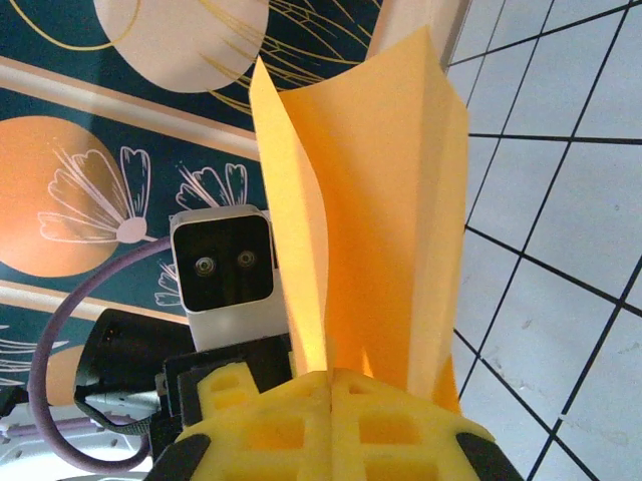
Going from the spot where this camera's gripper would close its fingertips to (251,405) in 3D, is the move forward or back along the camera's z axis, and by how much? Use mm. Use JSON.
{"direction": "back", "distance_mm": 20}

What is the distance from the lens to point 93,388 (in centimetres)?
22.0

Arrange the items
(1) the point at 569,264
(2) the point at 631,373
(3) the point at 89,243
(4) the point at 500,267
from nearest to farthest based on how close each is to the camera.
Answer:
(2) the point at 631,373 < (1) the point at 569,264 < (4) the point at 500,267 < (3) the point at 89,243

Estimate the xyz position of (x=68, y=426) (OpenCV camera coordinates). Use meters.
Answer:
(-0.208, 0.150, 0.324)

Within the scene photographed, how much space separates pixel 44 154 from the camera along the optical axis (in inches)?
23.86

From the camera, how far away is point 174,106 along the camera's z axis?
61.5 cm

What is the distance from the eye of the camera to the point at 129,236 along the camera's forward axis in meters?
0.660

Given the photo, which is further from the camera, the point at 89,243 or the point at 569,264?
the point at 89,243

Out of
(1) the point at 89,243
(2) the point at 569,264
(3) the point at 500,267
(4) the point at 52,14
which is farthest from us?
(1) the point at 89,243

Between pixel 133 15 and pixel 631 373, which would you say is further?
pixel 133 15

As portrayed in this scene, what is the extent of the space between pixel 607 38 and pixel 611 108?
65 mm

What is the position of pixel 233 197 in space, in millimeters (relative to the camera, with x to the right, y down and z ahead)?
(-146, -78, 664)

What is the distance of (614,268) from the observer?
254mm

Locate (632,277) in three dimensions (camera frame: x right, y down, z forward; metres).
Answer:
(0.192, 0.020, 0.241)

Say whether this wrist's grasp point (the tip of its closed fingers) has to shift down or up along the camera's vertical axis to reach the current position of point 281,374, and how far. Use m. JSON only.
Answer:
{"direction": "down", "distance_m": 0.024}

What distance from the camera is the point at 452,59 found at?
1.874ft

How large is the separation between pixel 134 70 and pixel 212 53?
11.8 centimetres

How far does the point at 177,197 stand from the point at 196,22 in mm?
268

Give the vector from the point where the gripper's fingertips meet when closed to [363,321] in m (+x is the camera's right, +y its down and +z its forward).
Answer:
(0.009, -0.014, 0.013)

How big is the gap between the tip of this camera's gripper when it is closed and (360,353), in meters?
0.017

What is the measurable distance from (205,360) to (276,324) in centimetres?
3.6

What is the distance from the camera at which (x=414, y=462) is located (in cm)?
5.7

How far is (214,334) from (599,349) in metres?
0.238

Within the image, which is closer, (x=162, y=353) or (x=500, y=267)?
(x=162, y=353)

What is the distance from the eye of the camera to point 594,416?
0.799 ft

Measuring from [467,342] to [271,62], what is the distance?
497mm

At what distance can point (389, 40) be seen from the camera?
628 mm
